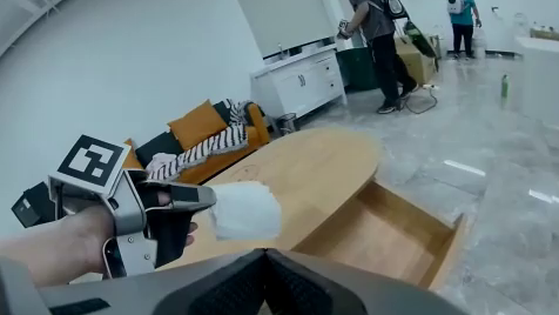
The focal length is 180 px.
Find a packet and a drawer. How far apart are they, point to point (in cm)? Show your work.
Packet: pixel (246, 208), depth ≈ 24.3 cm
Drawer: pixel (383, 236), depth ≈ 37.2 cm
Difference across the image ≈ 33.5 cm
Depth difference = 37.2 − 24.3 = 12.9 cm
Total distance = √(difference across the image² + depth difference²) = √(33.5² + 12.9²) = 35.9 cm
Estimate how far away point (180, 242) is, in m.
0.200
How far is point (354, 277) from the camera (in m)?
0.077
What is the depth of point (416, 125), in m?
1.201
